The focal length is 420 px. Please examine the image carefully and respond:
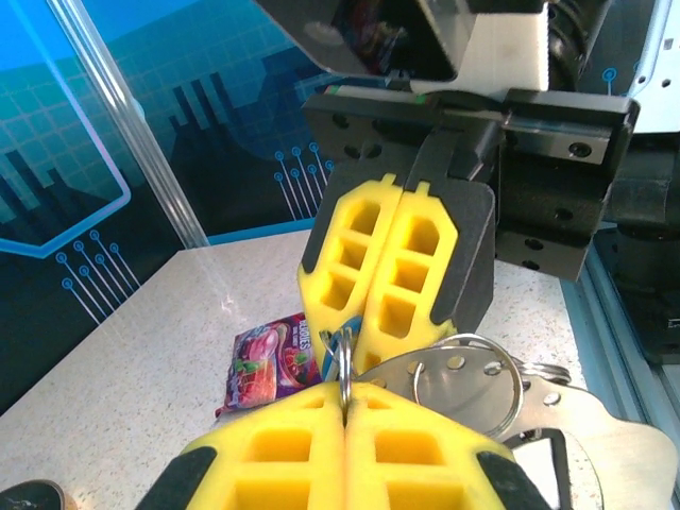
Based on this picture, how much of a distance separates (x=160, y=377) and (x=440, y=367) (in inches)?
19.57

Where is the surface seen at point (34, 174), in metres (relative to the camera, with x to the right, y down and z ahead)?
(-0.484, -0.126, 0.648)

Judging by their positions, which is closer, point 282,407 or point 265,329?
point 282,407

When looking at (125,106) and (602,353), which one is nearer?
(602,353)

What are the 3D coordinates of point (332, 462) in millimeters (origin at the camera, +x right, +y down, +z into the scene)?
(-1, 31, 61)

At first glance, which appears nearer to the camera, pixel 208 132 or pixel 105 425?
pixel 105 425

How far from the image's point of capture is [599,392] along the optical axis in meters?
0.318

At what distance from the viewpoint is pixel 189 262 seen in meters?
0.811

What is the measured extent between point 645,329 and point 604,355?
39mm

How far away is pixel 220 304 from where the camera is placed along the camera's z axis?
0.627 metres

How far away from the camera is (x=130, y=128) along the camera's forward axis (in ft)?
2.610

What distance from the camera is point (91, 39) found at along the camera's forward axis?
0.728 m

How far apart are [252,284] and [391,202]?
1.815 ft

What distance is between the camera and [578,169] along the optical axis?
124 millimetres

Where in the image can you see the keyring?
[342,362]

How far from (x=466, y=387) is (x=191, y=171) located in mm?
849

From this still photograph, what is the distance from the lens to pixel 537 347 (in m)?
0.369

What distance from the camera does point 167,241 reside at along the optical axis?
870mm
